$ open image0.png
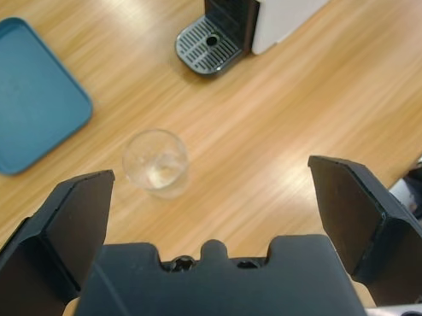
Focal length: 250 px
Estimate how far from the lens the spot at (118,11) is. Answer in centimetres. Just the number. 44.3
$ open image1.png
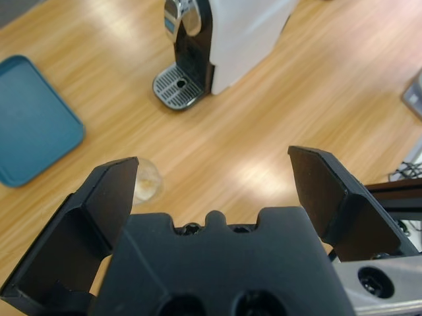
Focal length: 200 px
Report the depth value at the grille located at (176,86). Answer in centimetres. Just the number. 37.6
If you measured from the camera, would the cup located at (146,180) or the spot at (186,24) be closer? spot at (186,24)
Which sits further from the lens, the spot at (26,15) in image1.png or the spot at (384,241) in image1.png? spot at (26,15) in image1.png
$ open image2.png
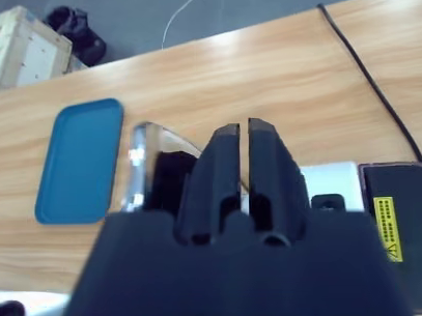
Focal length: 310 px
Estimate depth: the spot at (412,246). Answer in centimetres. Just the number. 20.8
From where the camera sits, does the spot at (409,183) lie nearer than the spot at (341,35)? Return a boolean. true
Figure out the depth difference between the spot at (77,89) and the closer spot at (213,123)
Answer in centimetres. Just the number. 17.2
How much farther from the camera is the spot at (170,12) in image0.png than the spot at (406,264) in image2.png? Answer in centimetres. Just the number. 23.2
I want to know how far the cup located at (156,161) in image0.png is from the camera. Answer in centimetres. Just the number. 36.4
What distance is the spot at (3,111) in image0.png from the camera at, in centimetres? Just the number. 39.5
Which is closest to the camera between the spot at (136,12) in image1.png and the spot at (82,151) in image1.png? spot at (82,151) in image1.png
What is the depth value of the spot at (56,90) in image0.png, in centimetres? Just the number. 40.3
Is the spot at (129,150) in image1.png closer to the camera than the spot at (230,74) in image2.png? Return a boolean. true
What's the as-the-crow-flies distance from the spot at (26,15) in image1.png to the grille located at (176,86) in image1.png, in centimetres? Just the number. 37.6
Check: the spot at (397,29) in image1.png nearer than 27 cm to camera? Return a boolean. false
